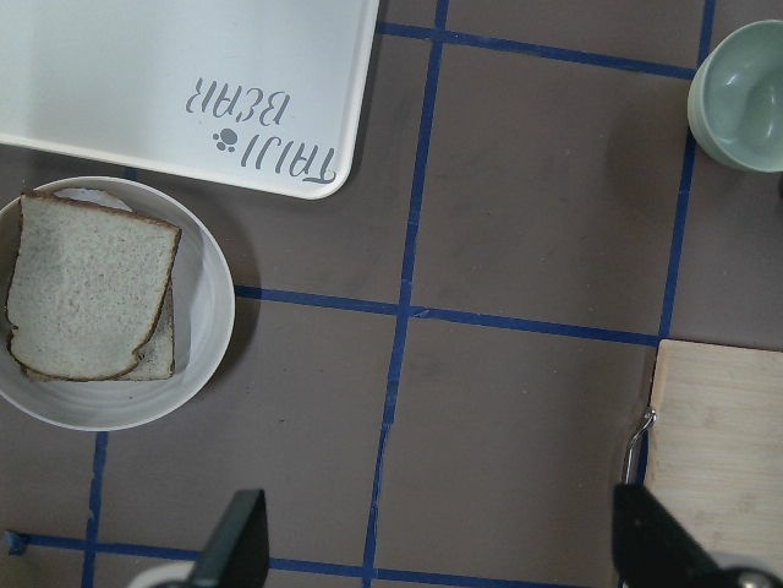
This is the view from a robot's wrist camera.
[request] Does a 0.07 meters opening suffice to grasp the bread at (91,278) across its width?
[reply] no
[request] How far off is the bread at (91,278) from the dark brown crust at (39,195) in m?
[reply] 0.075
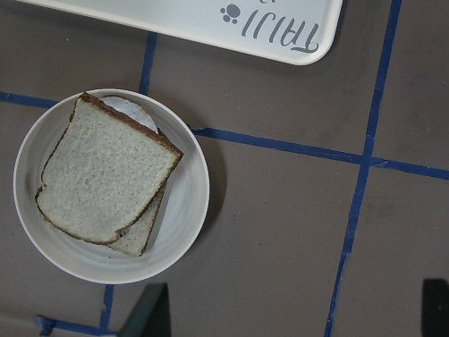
[request] How far off is the dark brown crust at (162,139) from the plate at (94,263) in m?
[reply] 0.157
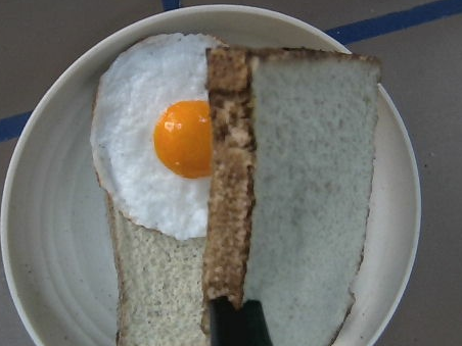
[request] How far off is the plate at (57,255) from the bread at (293,111) in m?
[reply] 0.129
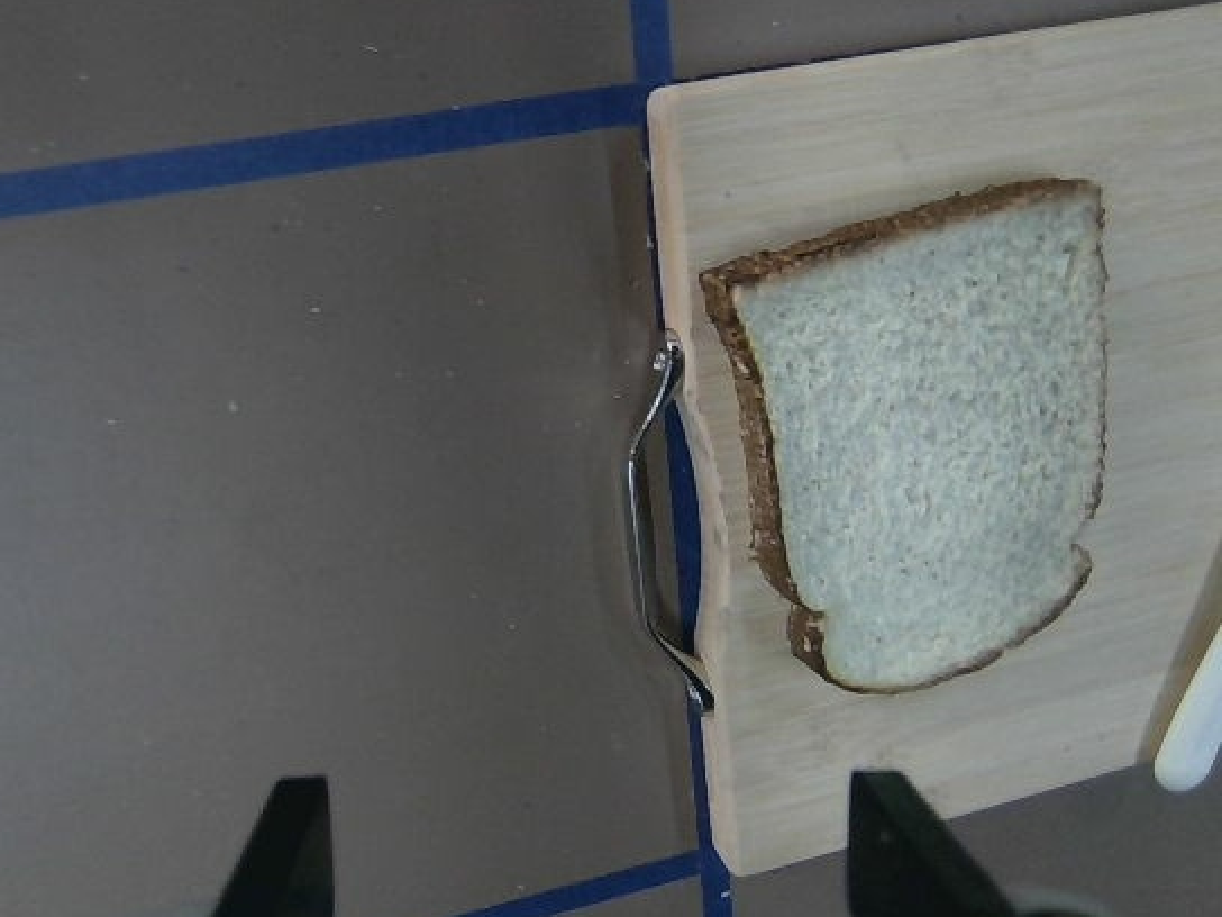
[request] How far off is the bread at (915,351) from the dark brown crust at (854,239) in m?
[reply] 0.036
